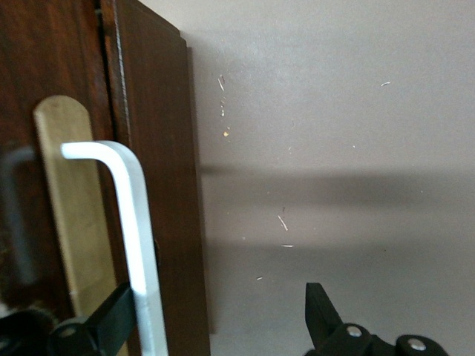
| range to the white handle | 12.2 cm. |
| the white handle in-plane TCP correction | 4.0 cm left; 7.4 cm up. |
